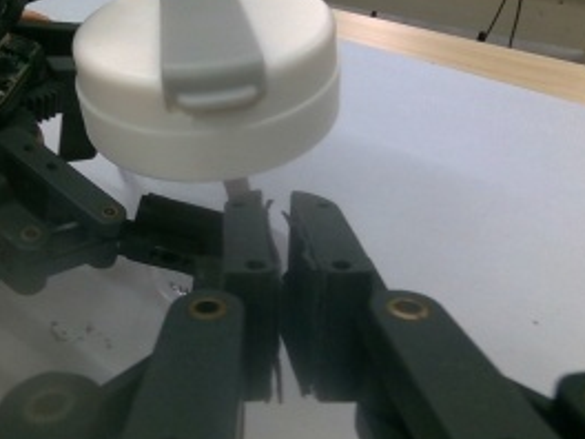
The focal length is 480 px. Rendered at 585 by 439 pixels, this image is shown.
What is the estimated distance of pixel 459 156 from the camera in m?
0.28

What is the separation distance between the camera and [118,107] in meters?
0.12

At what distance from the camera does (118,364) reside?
18.3cm

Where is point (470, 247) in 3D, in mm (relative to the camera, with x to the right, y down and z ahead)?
(80, 12, 231)

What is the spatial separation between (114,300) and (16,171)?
3.53 inches

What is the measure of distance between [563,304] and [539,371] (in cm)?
3.6

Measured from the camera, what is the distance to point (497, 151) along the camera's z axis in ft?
0.93

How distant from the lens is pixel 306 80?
0.13 meters

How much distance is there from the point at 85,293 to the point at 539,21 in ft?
4.66

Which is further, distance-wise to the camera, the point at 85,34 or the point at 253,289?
the point at 85,34

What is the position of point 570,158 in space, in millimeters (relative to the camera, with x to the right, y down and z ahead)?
(149, -33, 279)

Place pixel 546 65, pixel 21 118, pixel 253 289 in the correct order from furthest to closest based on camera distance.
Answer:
pixel 546 65
pixel 21 118
pixel 253 289

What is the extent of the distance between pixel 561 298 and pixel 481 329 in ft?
0.13

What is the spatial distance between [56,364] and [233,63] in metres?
0.14

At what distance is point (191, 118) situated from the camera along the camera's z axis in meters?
0.12

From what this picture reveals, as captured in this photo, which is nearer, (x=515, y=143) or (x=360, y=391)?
(x=360, y=391)

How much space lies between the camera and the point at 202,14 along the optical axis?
137 mm

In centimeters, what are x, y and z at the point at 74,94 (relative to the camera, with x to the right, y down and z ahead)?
(-8.4, -4.8, 17.4)

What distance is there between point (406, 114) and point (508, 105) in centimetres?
6.5

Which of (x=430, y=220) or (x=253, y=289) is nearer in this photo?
(x=253, y=289)

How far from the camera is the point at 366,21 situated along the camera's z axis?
1.537ft

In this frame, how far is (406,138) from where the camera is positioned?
0.29m

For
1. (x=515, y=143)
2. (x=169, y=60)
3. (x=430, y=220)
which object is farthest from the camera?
(x=515, y=143)
